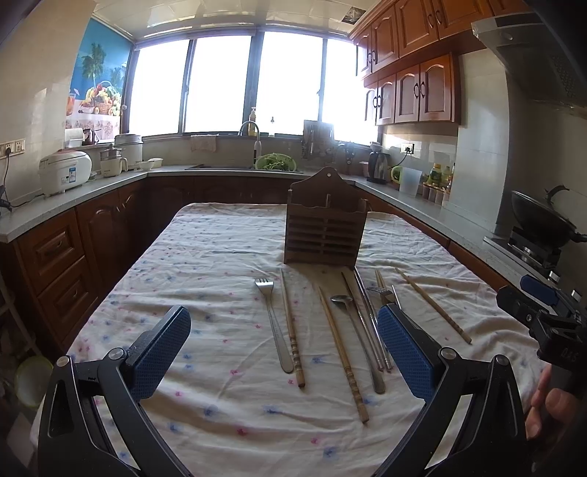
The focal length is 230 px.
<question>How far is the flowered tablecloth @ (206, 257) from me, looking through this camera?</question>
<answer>approx. 42.6 cm</answer>
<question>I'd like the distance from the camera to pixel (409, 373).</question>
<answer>approx. 6.6 cm</answer>
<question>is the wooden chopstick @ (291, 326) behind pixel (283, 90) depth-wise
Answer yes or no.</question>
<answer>no</answer>
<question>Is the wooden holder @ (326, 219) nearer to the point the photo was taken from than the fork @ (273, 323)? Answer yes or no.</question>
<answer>no</answer>
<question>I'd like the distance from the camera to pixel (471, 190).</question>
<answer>approx. 75.8 cm</answer>
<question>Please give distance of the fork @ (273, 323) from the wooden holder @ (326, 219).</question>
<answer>approx. 20.6 cm</answer>
